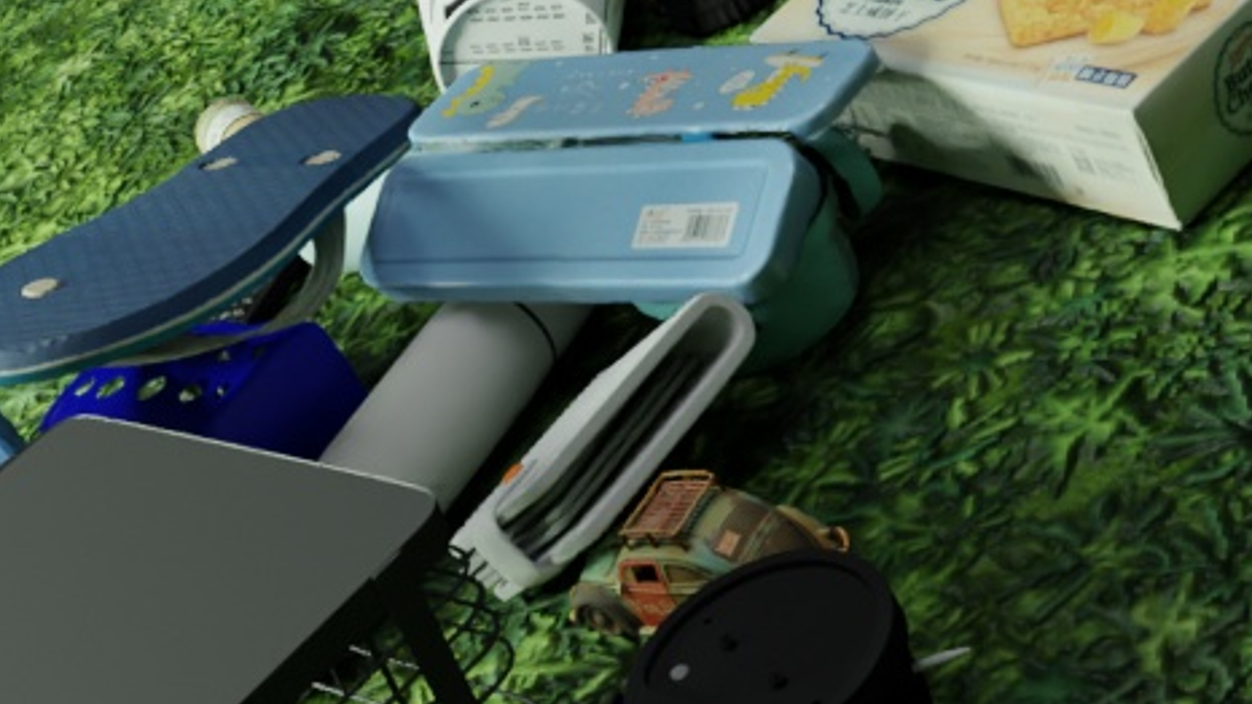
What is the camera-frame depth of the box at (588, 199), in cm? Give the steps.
Edges: (361, 275), (875, 58)
Actual size parallel to the image plane ≈ 21.7 cm
Size in pixels = √((875 - 361)² + (275 - 58)²) = 558 px
Focal length ≈ 2470 px
Depth = focal length · actual size / size in pixels = 2470 · 21.7 / 558 = 96.1 cm
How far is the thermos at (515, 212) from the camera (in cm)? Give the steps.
Edges: (361, 231), (720, 219)
Actual size parallel to the image plane ≈ 16.2 cm
Size in pixels = √((720 - 361)² + (231 - 219)²) = 359 px
Depth = focal length · actual size / size in pixels = 2470 · 16.2 / 359 = 111.5 cm
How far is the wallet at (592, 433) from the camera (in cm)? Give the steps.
Edges: (737, 301), (485, 584)
Actual size parallel to the image plane ≈ 13.8 cm
Size in pixels = √((737 - 485)² + (584 - 301)²) = 379 px
Depth = focal length · actual size / size in pixels = 2470 · 13.8 / 379 = 89.9 cm
